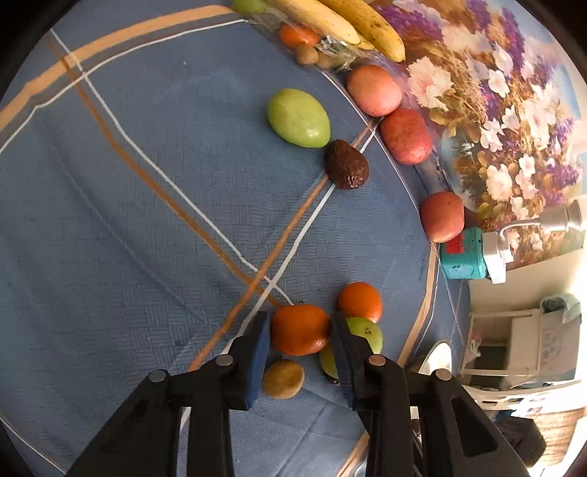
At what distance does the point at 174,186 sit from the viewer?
10.2 centimetres

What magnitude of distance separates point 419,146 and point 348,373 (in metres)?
0.271

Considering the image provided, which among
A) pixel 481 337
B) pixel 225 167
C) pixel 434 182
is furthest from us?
pixel 481 337

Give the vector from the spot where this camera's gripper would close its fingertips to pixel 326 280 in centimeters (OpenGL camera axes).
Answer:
(2.2, 1.8, -3.2)

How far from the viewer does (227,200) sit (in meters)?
0.121

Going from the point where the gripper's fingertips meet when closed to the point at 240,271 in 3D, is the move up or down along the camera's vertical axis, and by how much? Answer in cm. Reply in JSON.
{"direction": "up", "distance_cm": 2.7}

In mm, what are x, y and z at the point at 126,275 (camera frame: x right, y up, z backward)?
(-81, -8, -85)

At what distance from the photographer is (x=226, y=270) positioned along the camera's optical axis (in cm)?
11.8

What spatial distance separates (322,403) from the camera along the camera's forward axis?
152 millimetres

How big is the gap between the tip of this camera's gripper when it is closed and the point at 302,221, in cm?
6.4

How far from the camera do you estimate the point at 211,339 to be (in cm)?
10.9

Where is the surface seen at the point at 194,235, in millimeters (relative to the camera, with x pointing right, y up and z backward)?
(-53, 12, -108)

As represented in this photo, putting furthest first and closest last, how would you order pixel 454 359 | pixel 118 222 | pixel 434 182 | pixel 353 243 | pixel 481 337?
pixel 481 337 → pixel 454 359 → pixel 434 182 → pixel 353 243 → pixel 118 222

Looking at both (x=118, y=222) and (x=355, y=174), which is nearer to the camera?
(x=118, y=222)

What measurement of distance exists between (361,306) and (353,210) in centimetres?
8.6

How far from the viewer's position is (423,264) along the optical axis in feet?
0.893

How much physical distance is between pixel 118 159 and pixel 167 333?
95 mm

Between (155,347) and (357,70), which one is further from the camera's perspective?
(357,70)

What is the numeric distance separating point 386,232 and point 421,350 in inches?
7.19

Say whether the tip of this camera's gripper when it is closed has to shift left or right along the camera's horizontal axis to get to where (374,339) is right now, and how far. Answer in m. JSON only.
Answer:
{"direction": "right", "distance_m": 0.047}

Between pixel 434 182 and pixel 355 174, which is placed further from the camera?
pixel 434 182

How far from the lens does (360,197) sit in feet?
0.647

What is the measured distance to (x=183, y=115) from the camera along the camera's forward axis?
104 mm

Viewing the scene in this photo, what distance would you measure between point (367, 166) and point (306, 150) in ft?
0.175

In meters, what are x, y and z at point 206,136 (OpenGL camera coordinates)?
(-0.055, 0.073, -0.114)

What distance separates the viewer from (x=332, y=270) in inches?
6.60

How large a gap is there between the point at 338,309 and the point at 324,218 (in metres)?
0.070
